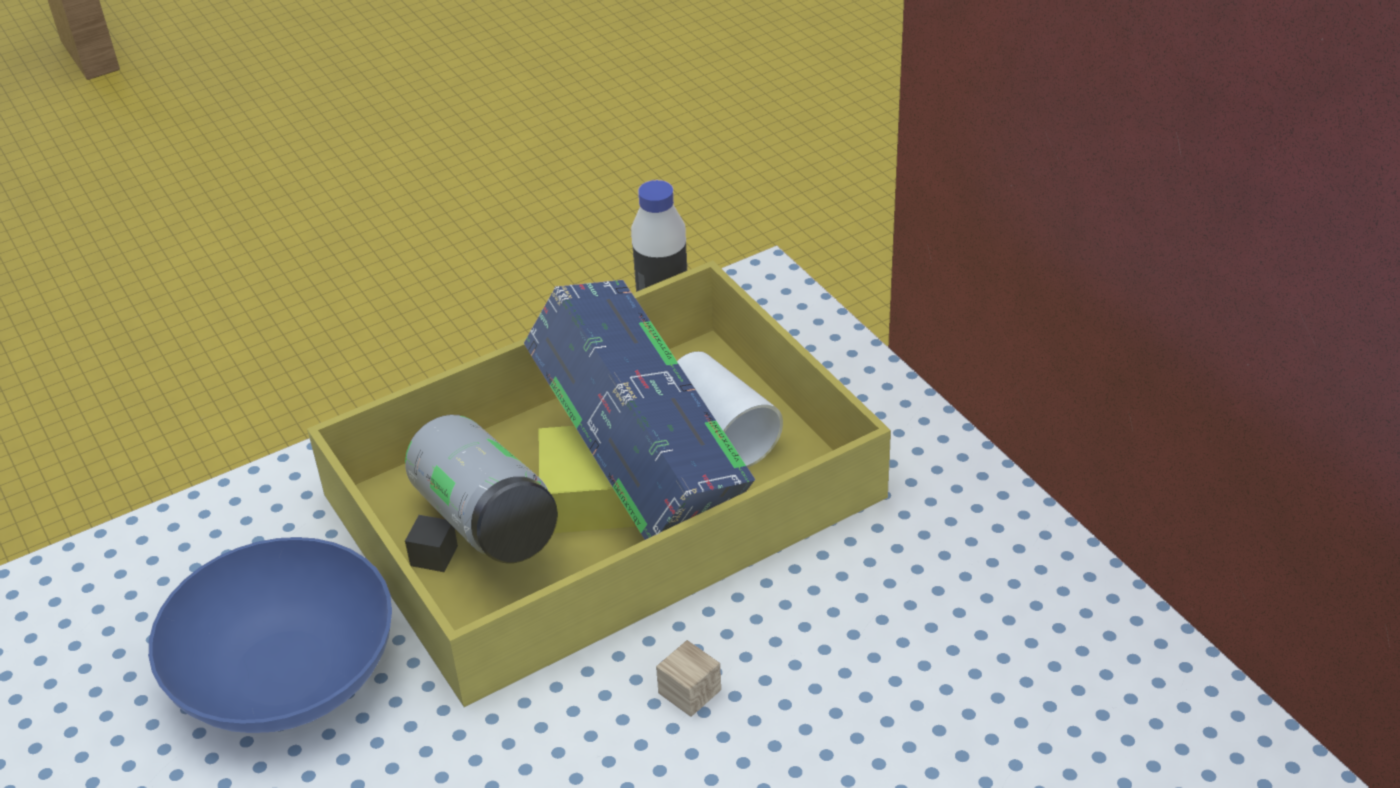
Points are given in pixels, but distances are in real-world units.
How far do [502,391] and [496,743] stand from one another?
13.28 inches

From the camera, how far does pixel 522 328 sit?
2.614m

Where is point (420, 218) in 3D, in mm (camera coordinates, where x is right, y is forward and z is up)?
(-450, 2828, 283)

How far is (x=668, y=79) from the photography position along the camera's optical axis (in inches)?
122.34

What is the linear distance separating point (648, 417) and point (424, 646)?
0.240 m

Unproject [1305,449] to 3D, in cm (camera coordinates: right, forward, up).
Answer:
(46.4, 134.5, -4.3)

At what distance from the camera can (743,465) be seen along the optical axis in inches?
52.44

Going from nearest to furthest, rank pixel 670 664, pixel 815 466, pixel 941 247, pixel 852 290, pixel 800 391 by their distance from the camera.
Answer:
pixel 670 664
pixel 815 466
pixel 800 391
pixel 941 247
pixel 852 290

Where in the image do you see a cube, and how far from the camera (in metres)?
(688, 678), 1.245 metres

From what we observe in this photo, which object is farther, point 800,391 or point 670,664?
point 800,391

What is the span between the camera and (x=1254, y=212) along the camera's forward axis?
1293mm

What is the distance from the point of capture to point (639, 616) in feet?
4.348

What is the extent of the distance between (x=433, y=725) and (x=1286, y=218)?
0.715 m

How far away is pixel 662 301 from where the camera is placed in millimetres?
1516

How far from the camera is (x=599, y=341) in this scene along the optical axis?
4.437ft

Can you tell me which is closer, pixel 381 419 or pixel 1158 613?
pixel 1158 613

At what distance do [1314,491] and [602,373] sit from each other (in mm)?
556

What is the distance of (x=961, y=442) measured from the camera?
1458mm
